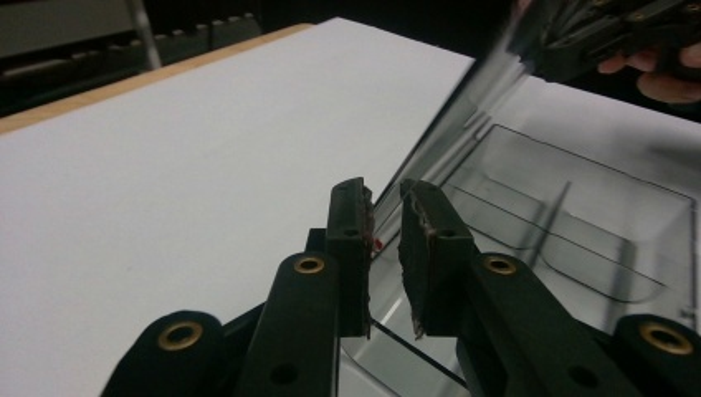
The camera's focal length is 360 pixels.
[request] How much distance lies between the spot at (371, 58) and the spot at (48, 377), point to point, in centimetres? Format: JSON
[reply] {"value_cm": 41.4}
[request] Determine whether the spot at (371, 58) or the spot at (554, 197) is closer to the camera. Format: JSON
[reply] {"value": "spot at (554, 197)"}
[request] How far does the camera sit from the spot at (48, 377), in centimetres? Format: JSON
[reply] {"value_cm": 15.6}
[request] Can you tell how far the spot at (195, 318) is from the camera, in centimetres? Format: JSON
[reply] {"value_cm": 6.0}
